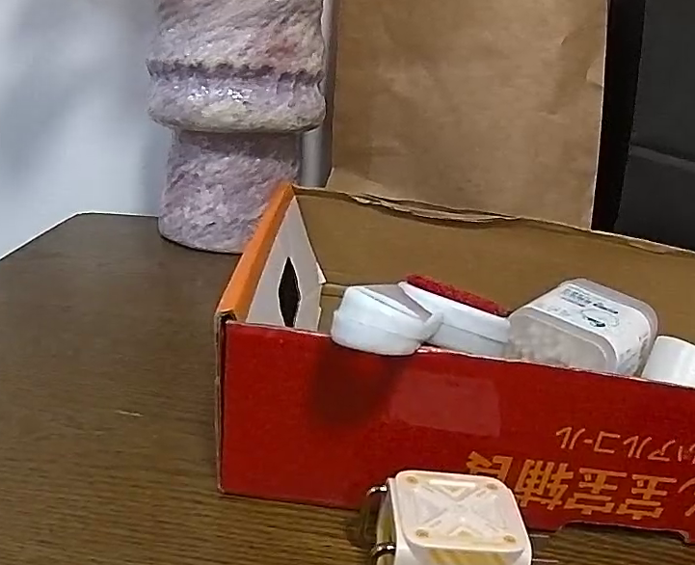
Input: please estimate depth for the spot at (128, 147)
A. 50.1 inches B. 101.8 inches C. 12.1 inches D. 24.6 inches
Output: D
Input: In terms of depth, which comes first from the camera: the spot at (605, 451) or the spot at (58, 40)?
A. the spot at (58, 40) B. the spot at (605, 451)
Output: B
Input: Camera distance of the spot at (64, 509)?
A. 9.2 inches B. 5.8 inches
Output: A
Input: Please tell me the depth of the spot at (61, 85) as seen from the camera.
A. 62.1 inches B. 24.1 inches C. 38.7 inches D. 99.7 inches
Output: B
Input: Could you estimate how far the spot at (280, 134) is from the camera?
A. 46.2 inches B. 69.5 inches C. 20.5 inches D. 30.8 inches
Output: C
